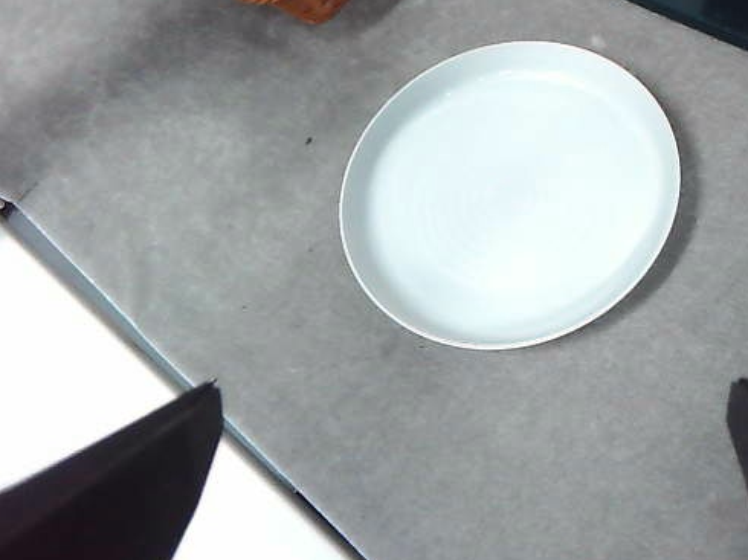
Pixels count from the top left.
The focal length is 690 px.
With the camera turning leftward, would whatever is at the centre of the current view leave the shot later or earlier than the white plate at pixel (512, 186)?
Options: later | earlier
later
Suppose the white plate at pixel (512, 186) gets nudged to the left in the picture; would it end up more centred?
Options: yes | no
yes
